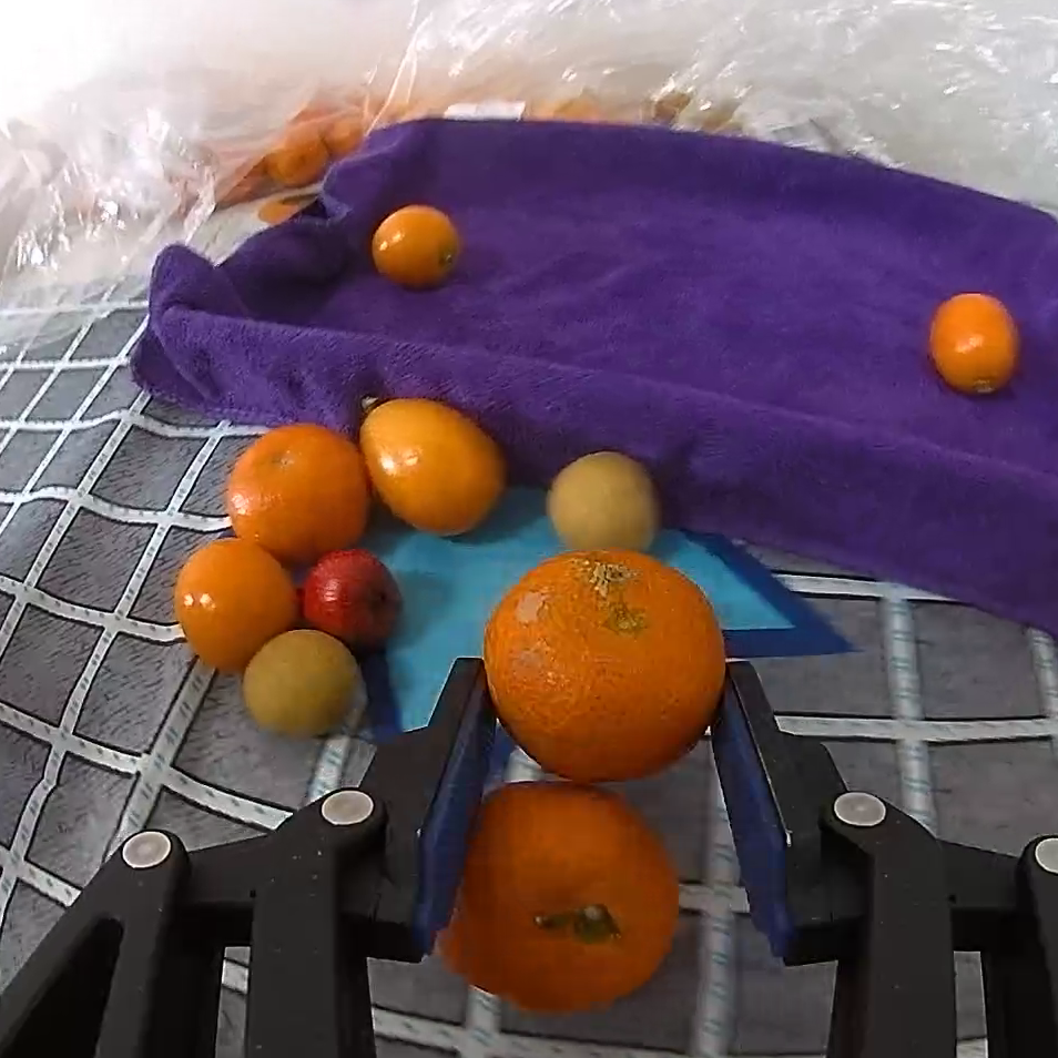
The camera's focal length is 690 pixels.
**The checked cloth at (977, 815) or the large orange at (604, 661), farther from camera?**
checked cloth

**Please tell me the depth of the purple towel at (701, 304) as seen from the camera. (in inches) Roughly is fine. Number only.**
10

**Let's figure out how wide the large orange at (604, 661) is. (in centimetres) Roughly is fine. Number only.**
4

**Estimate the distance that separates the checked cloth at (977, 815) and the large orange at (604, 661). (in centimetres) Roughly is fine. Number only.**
10

